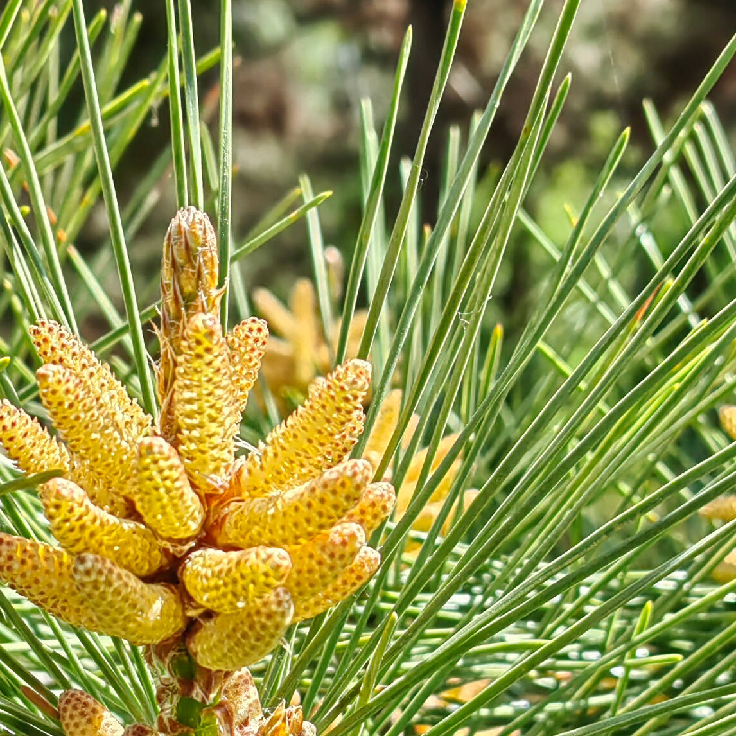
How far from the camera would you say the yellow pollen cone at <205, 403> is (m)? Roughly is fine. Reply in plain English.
Seen from the camera, the yellow pollen cone at <205, 403> lies at a depth of 0.21 metres.
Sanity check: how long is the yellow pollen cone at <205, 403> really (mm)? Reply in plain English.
In real life, the yellow pollen cone at <205, 403> is about 20 millimetres long.
